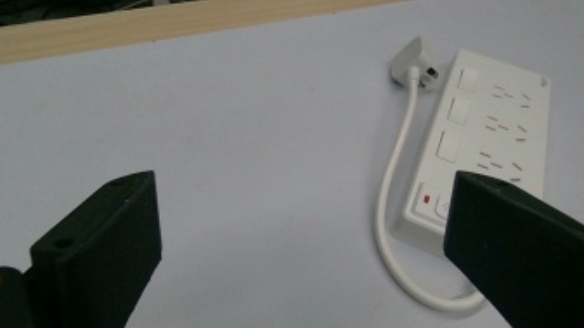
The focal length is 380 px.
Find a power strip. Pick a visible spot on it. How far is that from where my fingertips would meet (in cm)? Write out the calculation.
Where the fingertips would meet: at (312, 196), depth ≈ 11.2 cm
Power strip: at (486, 134), depth ≈ 29.0 cm
Forward = object depth - fingertip depth = 29.0 - 11.2 = 17.8 cm
Right of the fingertips ≈ 15.0 cm
Down from the fingertips ≈ -4.5 cm
Distance = √(forward² + right² + down²) = √(17.8² + 15.0² + (-4.5)²) = 23.7 cm
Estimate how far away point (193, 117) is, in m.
0.313
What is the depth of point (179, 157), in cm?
28.8
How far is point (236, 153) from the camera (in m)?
0.294
